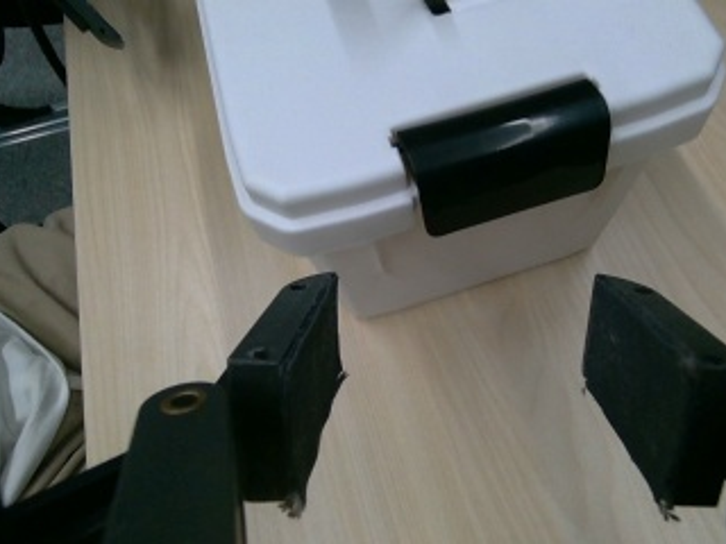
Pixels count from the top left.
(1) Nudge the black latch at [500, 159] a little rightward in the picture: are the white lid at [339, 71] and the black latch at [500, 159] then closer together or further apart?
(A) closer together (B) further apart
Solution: (B) further apart
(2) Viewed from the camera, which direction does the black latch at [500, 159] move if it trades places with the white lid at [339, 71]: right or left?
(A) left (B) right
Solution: (A) left
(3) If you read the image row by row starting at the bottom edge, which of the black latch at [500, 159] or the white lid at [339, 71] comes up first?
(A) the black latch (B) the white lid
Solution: (A) the black latch
